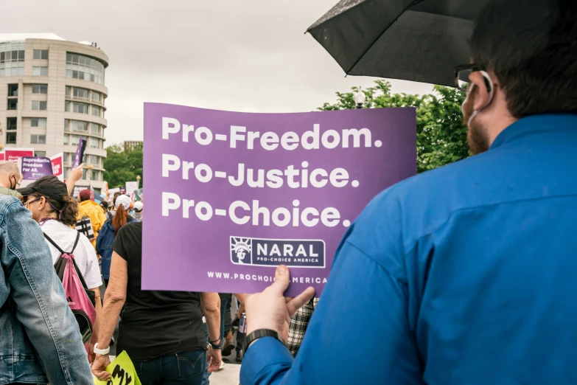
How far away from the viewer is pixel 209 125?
1.77 metres

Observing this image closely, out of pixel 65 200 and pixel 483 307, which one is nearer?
pixel 483 307

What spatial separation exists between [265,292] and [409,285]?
65 cm

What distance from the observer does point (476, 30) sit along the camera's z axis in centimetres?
117

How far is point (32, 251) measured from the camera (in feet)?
7.26

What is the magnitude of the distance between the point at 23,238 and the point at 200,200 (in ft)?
3.04

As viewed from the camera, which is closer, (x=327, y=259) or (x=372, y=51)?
(x=327, y=259)

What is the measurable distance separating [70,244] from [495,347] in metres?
3.75

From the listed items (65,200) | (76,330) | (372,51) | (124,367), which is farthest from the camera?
(65,200)

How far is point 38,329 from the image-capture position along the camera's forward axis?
7.35 feet

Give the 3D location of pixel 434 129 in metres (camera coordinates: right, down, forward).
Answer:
(7.51, -3.24, 27.48)

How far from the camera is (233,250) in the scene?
1734 millimetres

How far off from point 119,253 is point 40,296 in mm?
1459

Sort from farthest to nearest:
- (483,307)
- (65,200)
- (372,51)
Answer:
(65,200) > (372,51) > (483,307)

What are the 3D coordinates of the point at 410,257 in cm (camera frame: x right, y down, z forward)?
(22, 12, 95)

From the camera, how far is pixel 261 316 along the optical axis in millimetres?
1384

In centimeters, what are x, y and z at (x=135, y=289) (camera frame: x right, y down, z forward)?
(-106, 68, 372)

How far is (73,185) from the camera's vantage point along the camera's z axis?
523 centimetres

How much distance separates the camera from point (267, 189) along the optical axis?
175 cm

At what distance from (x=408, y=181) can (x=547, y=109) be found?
305 mm

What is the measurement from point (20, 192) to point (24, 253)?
2.16 meters

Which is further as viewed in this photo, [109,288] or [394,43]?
[109,288]

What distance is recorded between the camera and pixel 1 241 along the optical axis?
2145 millimetres
